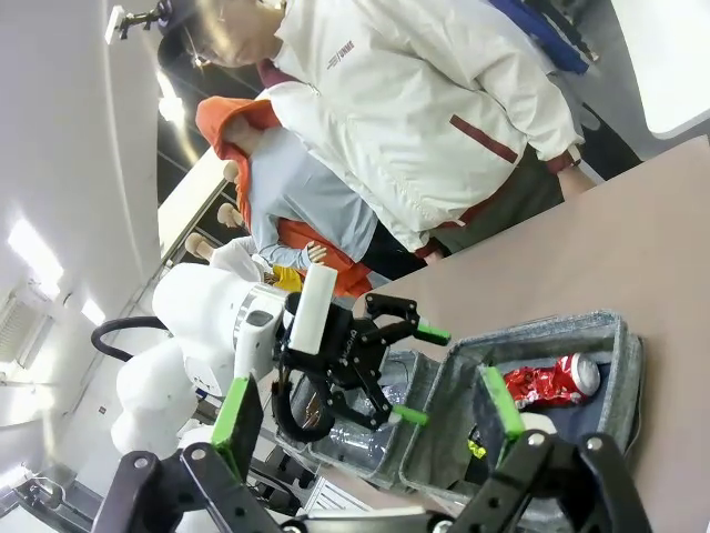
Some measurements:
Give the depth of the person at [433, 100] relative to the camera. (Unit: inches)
The camera is 26.5 inches from the person at [433, 100].
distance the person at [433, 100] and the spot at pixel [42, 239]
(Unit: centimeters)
I get 270.9 centimeters.
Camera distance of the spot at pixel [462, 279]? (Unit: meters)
It's about 0.851 meters away.
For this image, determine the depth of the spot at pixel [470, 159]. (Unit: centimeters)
Estimated at 73.2 centimeters.
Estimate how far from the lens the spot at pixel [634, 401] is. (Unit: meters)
Maybe 0.316 meters.
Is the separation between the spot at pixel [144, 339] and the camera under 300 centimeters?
No
